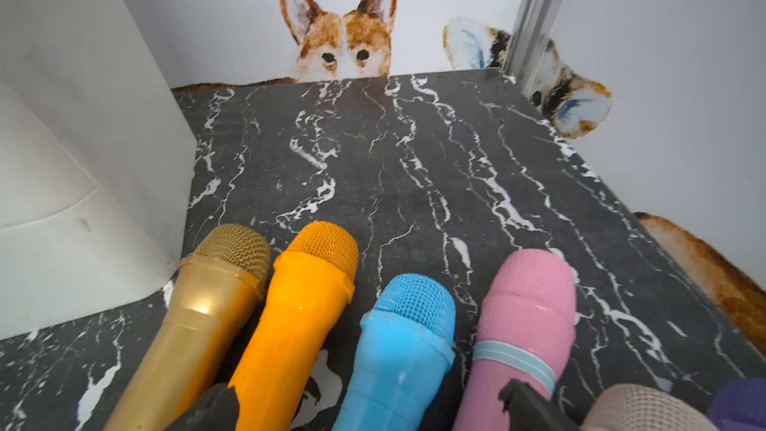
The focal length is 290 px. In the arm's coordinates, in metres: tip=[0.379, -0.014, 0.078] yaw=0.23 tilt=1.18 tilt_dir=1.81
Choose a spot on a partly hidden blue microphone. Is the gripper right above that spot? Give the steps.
Partly hidden blue microphone: at (404, 354)
Where the gripper would land: (385, 418)
Gap right in the picture ≈ 0.009 m
Gap up in the picture ≈ 0.022 m
Picture right, in the arm's axes = (cos(yaw), sin(yaw)) = (cos(0.23), sin(0.23)) = (0.974, 0.228)
Picture up, in the arm's axes = (-sin(yaw), cos(yaw)) = (-0.228, 0.974)
Move = gap right * picture right + gap up * picture up = 0.009 * (0.974, 0.228) + 0.022 * (-0.228, 0.974) = (0.004, 0.023) m
Target = tip + move = (0.379, -0.014) + (0.004, 0.023) = (0.383, 0.009) m
Length of the move = sqrt(0.004^2 + 0.023^2) = 0.023 m
Lined up (within 0.02 m)? 0.023 >= 0.02, so no
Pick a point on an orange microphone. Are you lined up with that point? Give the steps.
Orange microphone: at (311, 289)
Where the gripper would land: (385, 418)
Gap right in the picture ≈ -0.036 m
Gap up in the picture ≈ 0.053 m
Picture right, in the arm's axes = (cos(yaw), sin(yaw)) = (cos(0.23), sin(0.23)) = (0.974, 0.228)
Picture up, in the arm's axes = (-sin(yaw), cos(yaw)) = (-0.228, 0.974)
Move = gap right * picture right + gap up * picture up = -0.036 * (0.974, 0.228) + 0.053 * (-0.228, 0.974) = (-0.047, 0.043) m
Target = tip + move = (0.379, -0.014) + (-0.047, 0.043) = (0.332, 0.029) m
Length of the move = sqrt((-0.047)^2 + 0.043^2) = 0.064 m
Lined up (within 0.02 m)? 0.064 >= 0.02, so no
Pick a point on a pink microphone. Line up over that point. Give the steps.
Pink microphone: at (525, 333)
Where the gripper would land: (385, 418)
Gap right in the picture ≈ 0.068 m
Gap up in the picture ≈ 0.033 m
Picture right, in the arm's axes = (cos(yaw), sin(yaw)) = (cos(0.23), sin(0.23)) = (0.974, 0.228)
Picture up, in the arm's axes = (-sin(yaw), cos(yaw)) = (-0.228, 0.974)
Move = gap right * picture right + gap up * picture up = 0.068 * (0.974, 0.228) + 0.033 * (-0.228, 0.974) = (0.059, 0.048) m
Target = tip + move = (0.379, -0.014) + (0.059, 0.048) = (0.438, 0.034) m
Length of the move = sqrt(0.059^2 + 0.048^2) = 0.076 m
Lined up already (within 0.02 m)? 0.076 >= 0.02, so no
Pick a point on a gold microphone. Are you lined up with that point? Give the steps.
Gold microphone: at (218, 292)
Where the gripper would land: (385, 418)
Gap right in the picture ≈ -0.087 m
Gap up in the picture ≈ 0.054 m
Picture right, in the arm's axes = (cos(yaw), sin(yaw)) = (cos(0.23), sin(0.23)) = (0.974, 0.228)
Picture up, in the arm's axes = (-sin(yaw), cos(yaw)) = (-0.228, 0.974)
Move = gap right * picture right + gap up * picture up = -0.087 * (0.974, 0.228) + 0.054 * (-0.228, 0.974) = (-0.097, 0.033) m
Target = tip + move = (0.379, -0.014) + (-0.097, 0.033) = (0.282, 0.019) m
Length of the move = sqrt((-0.097)^2 + 0.033^2) = 0.102 m
Lined up (within 0.02 m)? 0.102 >= 0.02, so no
